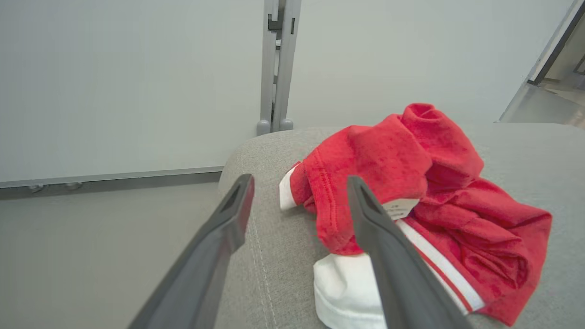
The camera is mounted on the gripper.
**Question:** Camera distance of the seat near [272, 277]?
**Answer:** 8.6 inches.

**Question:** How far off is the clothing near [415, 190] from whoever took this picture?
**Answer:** 6.5 inches.

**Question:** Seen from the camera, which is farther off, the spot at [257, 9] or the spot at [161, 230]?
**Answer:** The spot at [161, 230].

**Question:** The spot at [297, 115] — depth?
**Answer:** 28.2 inches.

